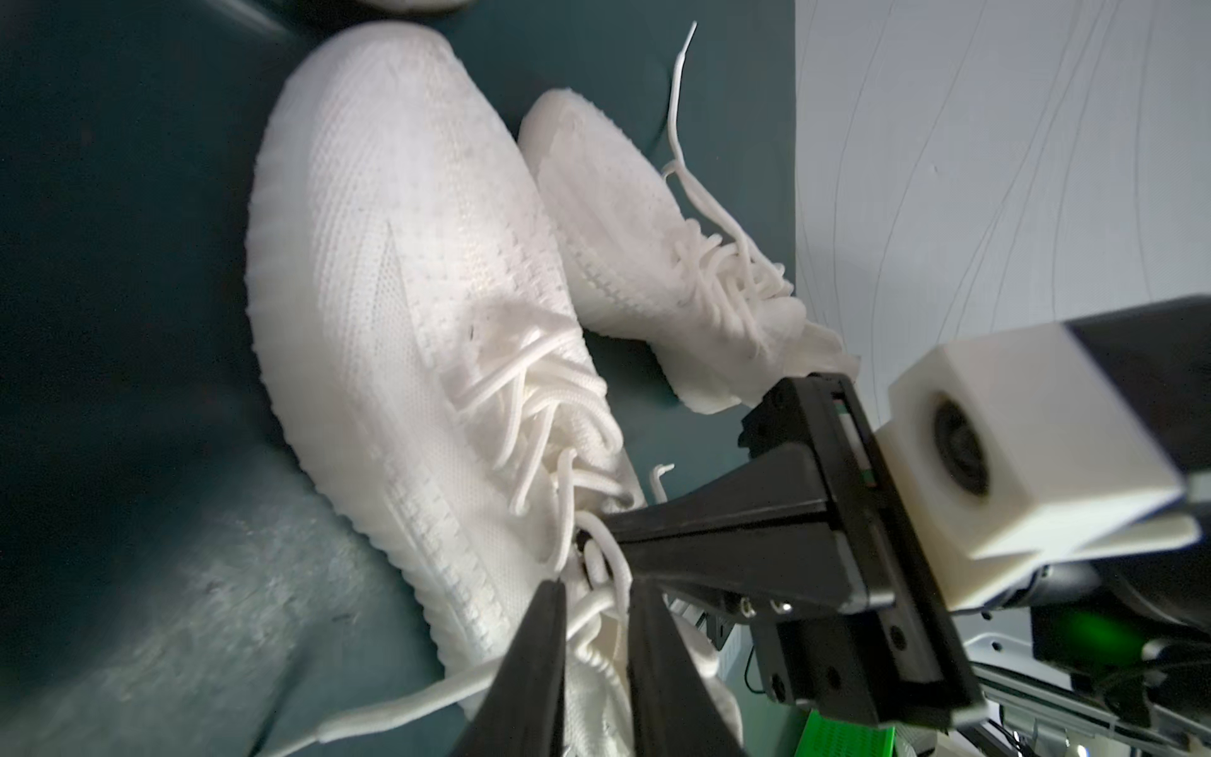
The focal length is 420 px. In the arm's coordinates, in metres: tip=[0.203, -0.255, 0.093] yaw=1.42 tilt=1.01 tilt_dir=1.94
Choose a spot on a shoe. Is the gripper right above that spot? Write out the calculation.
Shoe: pixel (435, 385)
Where the gripper would land: (469, 550)
Gap right in the image ~ -0.008 m
Gap up in the image ~ 0.045 m
Image right, in the arm's axes = (cos(yaw), sin(yaw)) = (cos(1.42), sin(1.42)) = (0.150, 0.989)
Image up, in the arm's axes = (-sin(yaw), cos(yaw)) = (-0.989, 0.150)
Move = gap right * image right + gap up * image up = -0.008 * (0.150, 0.989) + 0.045 * (-0.989, 0.150) = (-0.046, -0.001) m
New position = tip + move = (0.203, -0.255) + (-0.046, -0.001) = (0.157, -0.256) m
Length of the move = sqrt((-0.046)**2 + (-0.001)**2) = 0.046 m
Lined up (within 0.02 m)? 0.046 >= 0.02, so no
